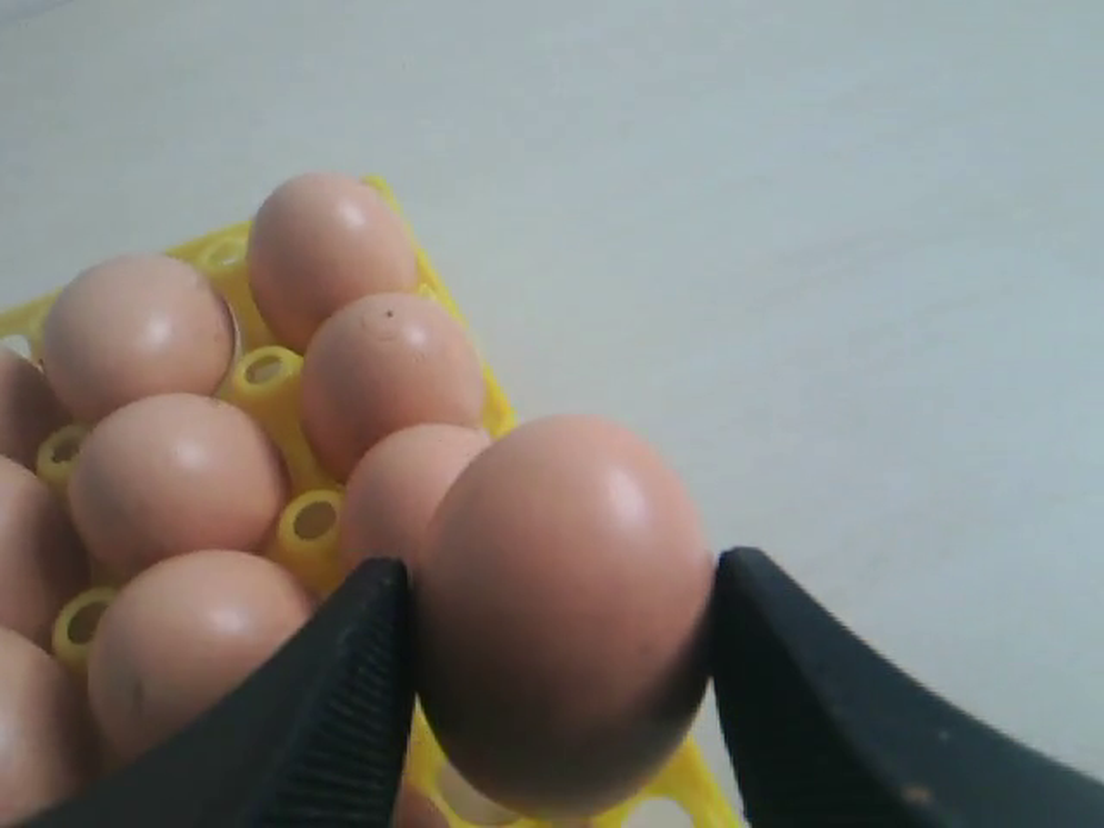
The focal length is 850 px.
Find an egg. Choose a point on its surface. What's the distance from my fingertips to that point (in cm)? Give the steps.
Where the fingertips would meet: pixel (560, 620), depth ≈ 12.0 cm
Egg: pixel (556, 692), depth ≈ 9.8 cm
Ahead = object depth - fingertip depth = 9.8 - 12.0 = -2.2 cm
Right of the fingertips ≈ -0.1 cm
Down from the fingertips ≈ 0.2 cm
Straight-line distance = sqrt(ahead^2 + right^2 + down^2) = sqrt((-2.2)^2 + (-0.1)^2 + 0.2^2) = 2.2 cm
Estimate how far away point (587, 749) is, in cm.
10.1
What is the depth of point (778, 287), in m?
0.27
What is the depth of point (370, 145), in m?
0.34
